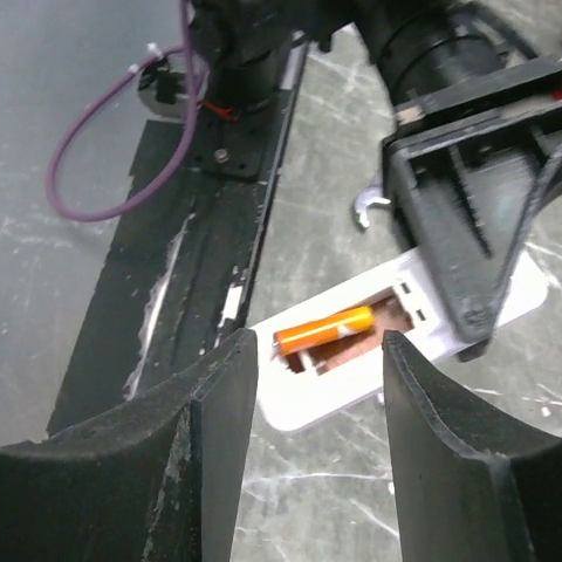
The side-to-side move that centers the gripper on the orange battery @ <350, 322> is 1.1 centimeters right.
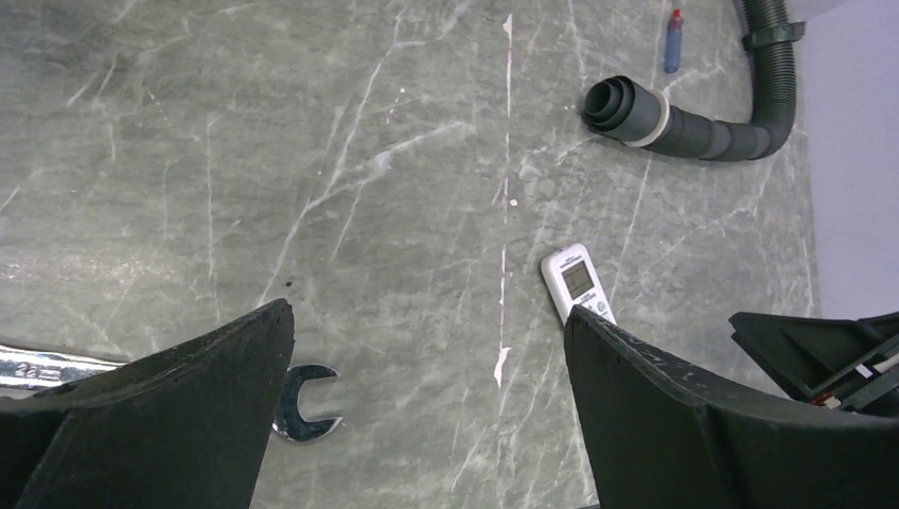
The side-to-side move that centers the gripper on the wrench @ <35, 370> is 19.2 centimeters left.
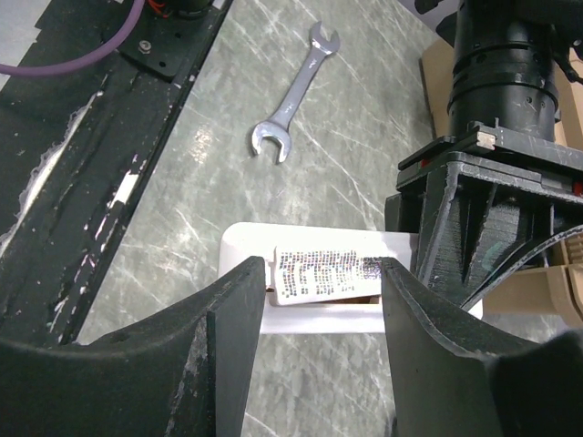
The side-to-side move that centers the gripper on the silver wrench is 6.9 centimeters left.
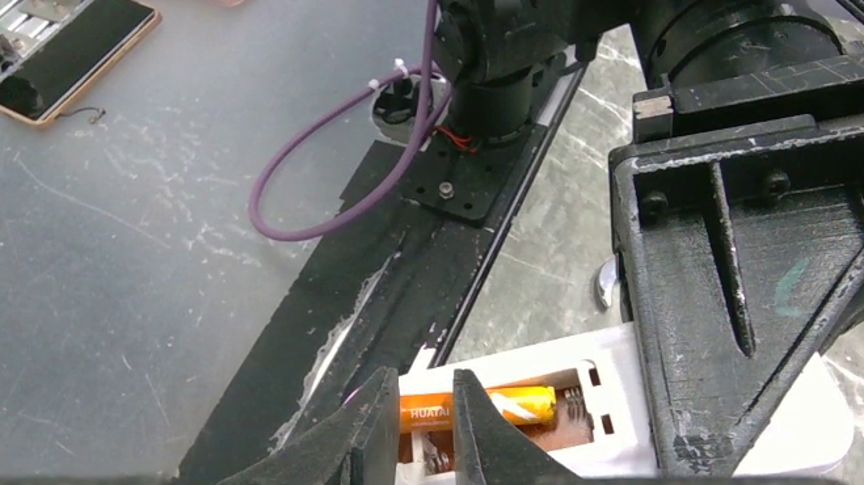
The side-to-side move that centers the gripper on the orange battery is 2.7 centimeters right.
